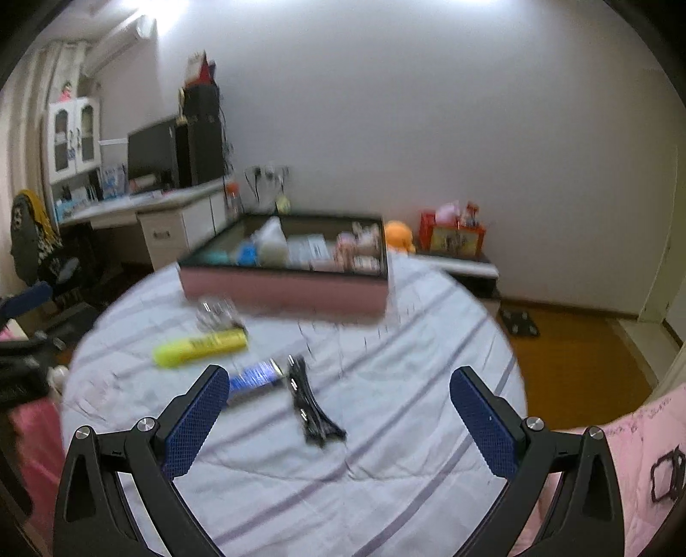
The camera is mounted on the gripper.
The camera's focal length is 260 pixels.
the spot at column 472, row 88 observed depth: 93.2 cm
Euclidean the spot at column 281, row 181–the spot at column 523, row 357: 162.9 cm
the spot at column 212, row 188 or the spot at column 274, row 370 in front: the spot at column 274, row 370
